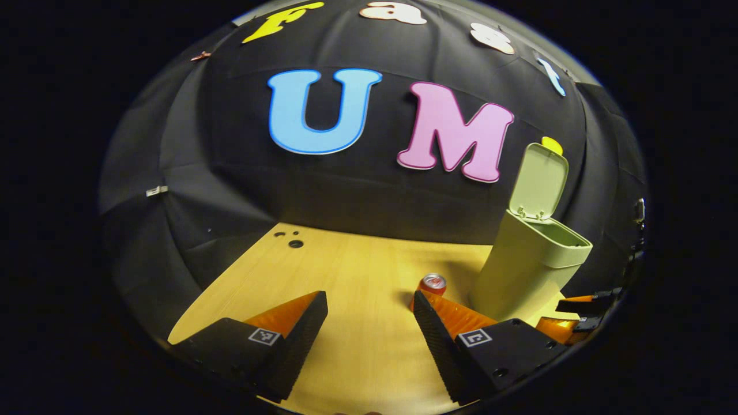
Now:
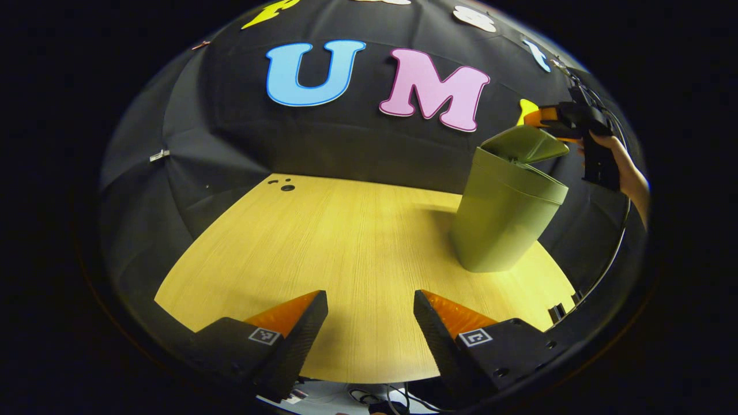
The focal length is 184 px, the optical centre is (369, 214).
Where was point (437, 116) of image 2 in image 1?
[459, 167]
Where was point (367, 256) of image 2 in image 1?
[387, 332]
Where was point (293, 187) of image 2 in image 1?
[301, 242]
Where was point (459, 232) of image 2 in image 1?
[479, 294]
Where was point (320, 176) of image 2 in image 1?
[330, 230]
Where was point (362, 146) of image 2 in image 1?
[377, 201]
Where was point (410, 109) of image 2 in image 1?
[431, 161]
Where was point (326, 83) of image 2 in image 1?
[337, 126]
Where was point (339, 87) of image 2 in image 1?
[352, 132]
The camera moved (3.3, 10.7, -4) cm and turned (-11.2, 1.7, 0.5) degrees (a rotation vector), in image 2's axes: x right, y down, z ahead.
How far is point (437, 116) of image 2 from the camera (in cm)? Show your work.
In image 1: (459, 167)
Lens distortion: too large to triangulate
Depth by eye ~ 50.3 cm
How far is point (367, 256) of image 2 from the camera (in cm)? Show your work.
In image 1: (387, 332)
Lens distortion: too large to triangulate
Depth by eye ~ 39.9 cm
